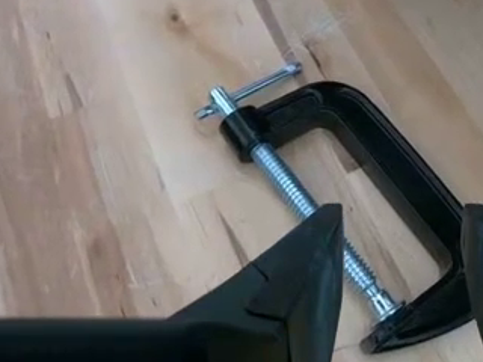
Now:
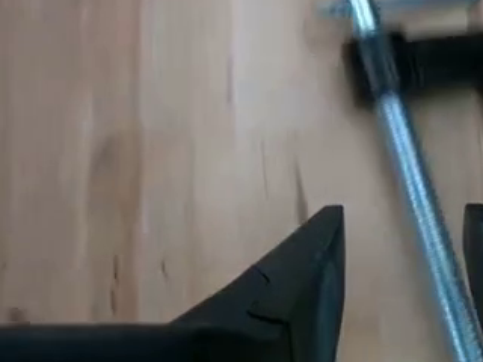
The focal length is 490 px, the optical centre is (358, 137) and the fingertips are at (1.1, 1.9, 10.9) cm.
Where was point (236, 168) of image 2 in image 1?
[181, 228]
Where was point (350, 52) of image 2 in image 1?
[224, 128]
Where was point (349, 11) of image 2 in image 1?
[217, 107]
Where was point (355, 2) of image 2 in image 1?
[218, 100]
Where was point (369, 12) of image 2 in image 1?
[228, 103]
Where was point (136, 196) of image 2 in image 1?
[123, 267]
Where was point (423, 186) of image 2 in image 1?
[300, 193]
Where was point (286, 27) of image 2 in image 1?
[184, 133]
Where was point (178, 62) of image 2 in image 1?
[123, 179]
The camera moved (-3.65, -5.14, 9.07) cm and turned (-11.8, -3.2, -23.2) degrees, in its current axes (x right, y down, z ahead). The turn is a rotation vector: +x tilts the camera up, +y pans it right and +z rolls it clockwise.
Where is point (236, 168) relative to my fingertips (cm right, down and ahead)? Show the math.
Same point in image 1: (181, 228)
Lens distortion: small
Corrected for the turn = (181, 228) rotated by (11.8, 3.2, 23.2) degrees = (210, 58)
Shift in y = 58 - 168 = -110 px
Pixels from centre = 58 - 137 = -79 px
Depth = (focal length * move down - pixels from centre * move ahead) / shift = (490 * (-5.14) - (-79) * 9.07) / (-110) = (-2518.6 - (-716.53)) / (-110) = -1802.07 / (-110) = 16.4 cm
Right of the camera = (x - centre x) * depth / focal length = (236 - 358) * 16.4 / 490 = -4.1 cm
Down from the camera = (y - centre y) * depth / focal length = (168 - 137) * 16.4 / 490 = 1.0 cm
From the fingertips = (right, down, depth) - fingertips = (-4.1, 1.0, 16.4) - (1.1, 1.9, 10.9) = (-5.2, -0.9, 5.5) cm
Would the fingertips close on that exact spot? no
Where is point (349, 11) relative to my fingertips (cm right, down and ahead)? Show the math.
Same point in image 1: (217, 107)
Lens distortion: small
Corrected for the turn = (217, 107) rotated by (11.8, 3.2, 23.2) degrees = (284, -44)
Shift in x = 284 - 349 = -65 px
Pixels from centre = 284 - 358 = -74 px
Depth = (focal length * move right - pixels from centre * move ahead) / shift = (490 * (-3.65) - (-74) * 9.07) / (-65) = (-1788.5 - (-671.18)) / (-65) = -1117.32 / (-65) = 17.2 cm
Right of the camera = (x - centre x) * depth / focal length = (349 - 358) * 17.2 / 490 = -0.3 cm
Down from the camera = (y - centre y) * depth / focal length = (11 - 137) * 17.2 / 490 = -4.4 cm
From the fingertips = (right, down, depth) - fingertips = (-0.3, -4.4, 17.2) - (1.1, 1.9, 10.9) = (-1.4, -6.3, 6.3) cm
Would the fingertips close on that exact spot? no
